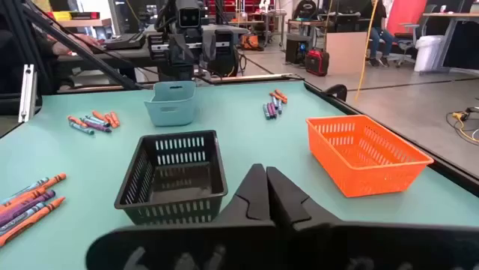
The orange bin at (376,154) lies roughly 13.6 in from the fingertips.
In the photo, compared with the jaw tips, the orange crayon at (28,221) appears lower.
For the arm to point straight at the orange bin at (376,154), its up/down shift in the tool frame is 4.2 in down.
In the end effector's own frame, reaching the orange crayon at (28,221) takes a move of 9.9 in left, 5.1 in down and 5.0 in forward.
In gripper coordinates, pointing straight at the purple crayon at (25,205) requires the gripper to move down.
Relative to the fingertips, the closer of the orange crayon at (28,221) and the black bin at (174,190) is the black bin.
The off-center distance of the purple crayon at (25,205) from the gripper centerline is 10.8 in left.
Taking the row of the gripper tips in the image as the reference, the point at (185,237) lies below it.
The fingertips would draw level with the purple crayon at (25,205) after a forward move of 5.9 in.
